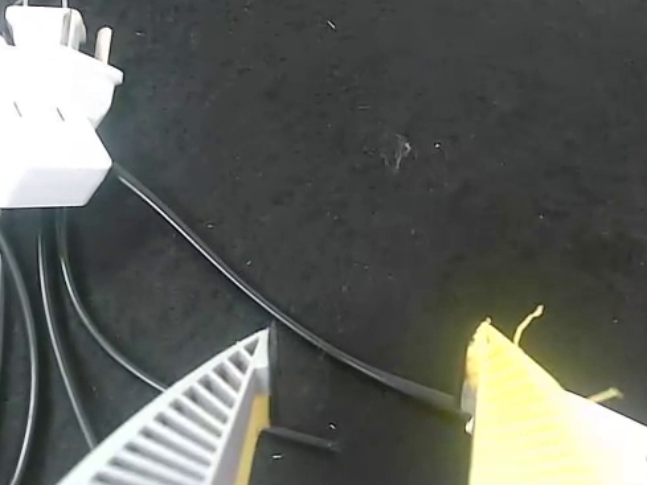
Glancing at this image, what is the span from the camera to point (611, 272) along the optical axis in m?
0.21

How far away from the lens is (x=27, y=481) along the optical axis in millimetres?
158

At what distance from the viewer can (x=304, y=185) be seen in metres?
0.21

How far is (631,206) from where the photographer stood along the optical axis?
0.22 metres

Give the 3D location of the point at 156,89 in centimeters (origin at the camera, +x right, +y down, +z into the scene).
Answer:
(-6.0, -5.5, 21.8)

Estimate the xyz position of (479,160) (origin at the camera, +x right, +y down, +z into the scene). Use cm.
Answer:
(5.8, -3.1, 22.4)

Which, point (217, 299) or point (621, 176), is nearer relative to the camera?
point (217, 299)

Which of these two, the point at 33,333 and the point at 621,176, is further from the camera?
the point at 621,176

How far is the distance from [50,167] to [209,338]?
65 millimetres

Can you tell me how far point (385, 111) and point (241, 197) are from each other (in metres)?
0.07

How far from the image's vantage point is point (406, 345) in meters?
0.19

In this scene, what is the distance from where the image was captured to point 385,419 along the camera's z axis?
178 mm

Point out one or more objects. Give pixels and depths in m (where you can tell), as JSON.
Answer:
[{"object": "thin black wire", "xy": [238, 282]}, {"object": "white socket block", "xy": [20, 131], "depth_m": 0.163}]

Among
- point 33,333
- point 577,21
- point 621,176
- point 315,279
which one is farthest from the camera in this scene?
point 577,21

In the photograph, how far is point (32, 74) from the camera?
17.8 centimetres

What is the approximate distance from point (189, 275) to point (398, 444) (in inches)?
3.20

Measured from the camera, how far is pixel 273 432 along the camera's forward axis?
17.2 cm

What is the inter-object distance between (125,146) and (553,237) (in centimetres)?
15.3
